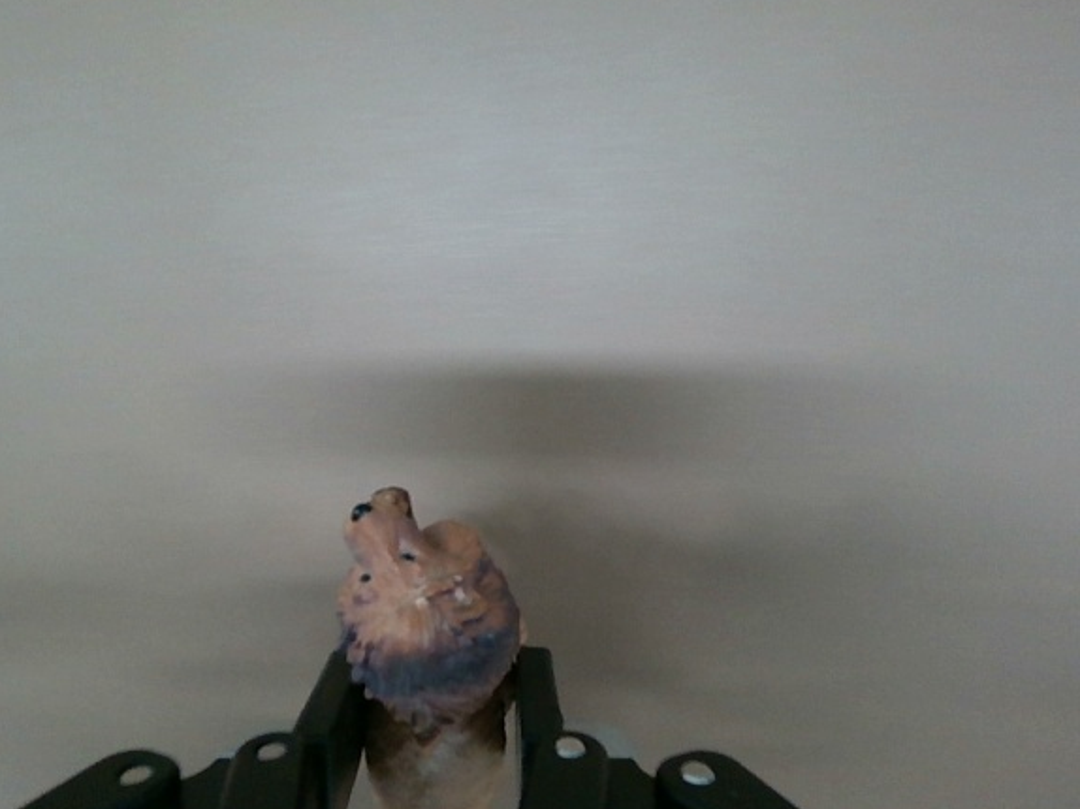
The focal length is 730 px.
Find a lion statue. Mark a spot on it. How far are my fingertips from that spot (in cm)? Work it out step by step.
Where the fingertips would meet: at (438, 692), depth ≈ 16.4 cm
Lion statue: at (424, 616), depth ≈ 12.1 cm
Ahead = object depth - fingertip depth = 12.1 - 16.4 = -4.3 cm
Right of the fingertips ≈ 0.0 cm
Down from the fingertips ≈ -2.9 cm
Straight-line distance = √(ahead² + right² + down²) = √((-4.3)² + 0.0² + (-2.9)²) = 5.2 cm
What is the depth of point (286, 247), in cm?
23.0
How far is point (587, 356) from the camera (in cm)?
22.7
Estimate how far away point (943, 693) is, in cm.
23.5
